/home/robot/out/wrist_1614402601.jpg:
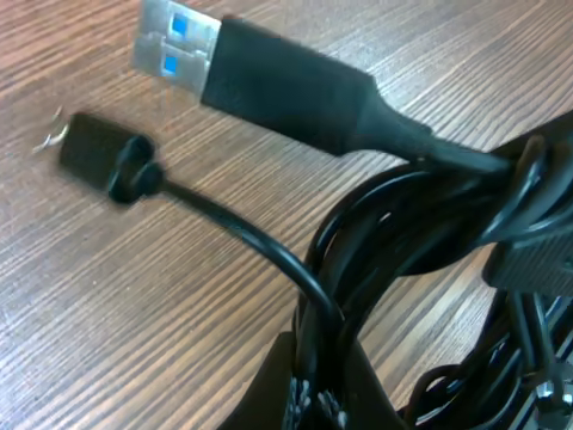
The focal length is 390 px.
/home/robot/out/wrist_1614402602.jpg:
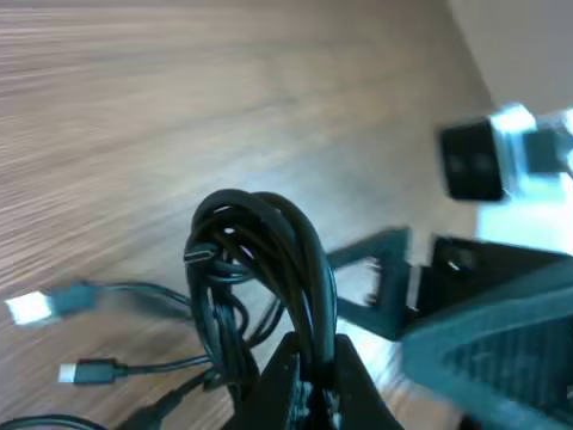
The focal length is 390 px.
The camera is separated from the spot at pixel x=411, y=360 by 10.8 cm.
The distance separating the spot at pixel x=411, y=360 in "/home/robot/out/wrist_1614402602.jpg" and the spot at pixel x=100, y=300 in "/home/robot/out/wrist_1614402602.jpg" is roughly 19.3 cm.
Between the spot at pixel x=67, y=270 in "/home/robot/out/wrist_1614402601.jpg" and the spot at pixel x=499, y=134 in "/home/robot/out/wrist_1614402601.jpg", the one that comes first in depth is the spot at pixel x=67, y=270 in "/home/robot/out/wrist_1614402601.jpg".
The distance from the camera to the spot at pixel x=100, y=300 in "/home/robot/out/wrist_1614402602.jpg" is 23.6 cm.
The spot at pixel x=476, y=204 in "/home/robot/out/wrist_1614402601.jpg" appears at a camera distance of 7.5 cm.
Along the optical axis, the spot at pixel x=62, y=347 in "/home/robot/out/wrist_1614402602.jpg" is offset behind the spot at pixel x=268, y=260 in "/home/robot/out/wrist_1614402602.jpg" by 11.3 cm.
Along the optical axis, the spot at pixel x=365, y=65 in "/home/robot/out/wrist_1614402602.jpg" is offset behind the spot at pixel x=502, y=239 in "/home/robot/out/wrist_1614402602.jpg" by 30.9 cm.
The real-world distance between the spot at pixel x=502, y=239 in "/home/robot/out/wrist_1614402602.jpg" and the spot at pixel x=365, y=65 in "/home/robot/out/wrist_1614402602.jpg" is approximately 37.0 cm.
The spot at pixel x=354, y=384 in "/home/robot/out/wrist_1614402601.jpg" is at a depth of 6.6 cm.
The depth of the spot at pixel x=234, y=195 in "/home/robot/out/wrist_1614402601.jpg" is 22.0 cm.
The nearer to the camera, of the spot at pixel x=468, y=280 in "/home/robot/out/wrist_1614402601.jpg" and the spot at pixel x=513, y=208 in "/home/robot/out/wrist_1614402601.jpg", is the spot at pixel x=513, y=208 in "/home/robot/out/wrist_1614402601.jpg".
